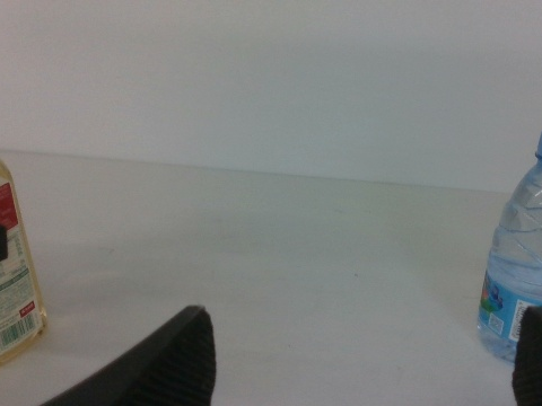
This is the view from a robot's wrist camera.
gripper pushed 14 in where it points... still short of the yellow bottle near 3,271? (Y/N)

N

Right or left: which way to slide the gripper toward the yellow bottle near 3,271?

Left for the yellow bottle near 3,271.

